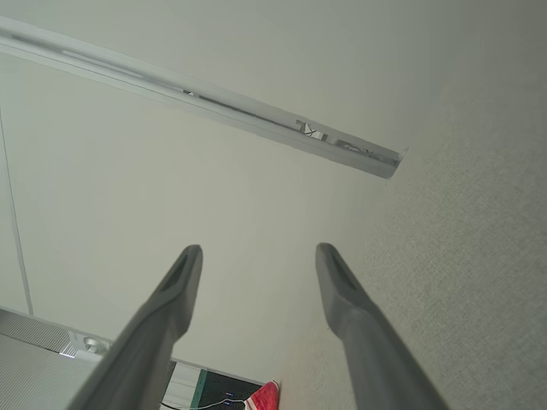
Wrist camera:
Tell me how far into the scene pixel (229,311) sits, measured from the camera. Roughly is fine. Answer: 93cm
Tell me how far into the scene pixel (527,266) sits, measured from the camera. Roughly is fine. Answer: 17cm
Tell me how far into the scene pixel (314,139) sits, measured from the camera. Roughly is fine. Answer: 68cm
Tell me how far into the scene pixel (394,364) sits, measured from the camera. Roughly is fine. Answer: 6cm
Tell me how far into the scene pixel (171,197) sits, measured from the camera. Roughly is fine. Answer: 77cm
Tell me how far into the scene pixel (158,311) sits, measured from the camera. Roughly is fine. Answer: 7cm
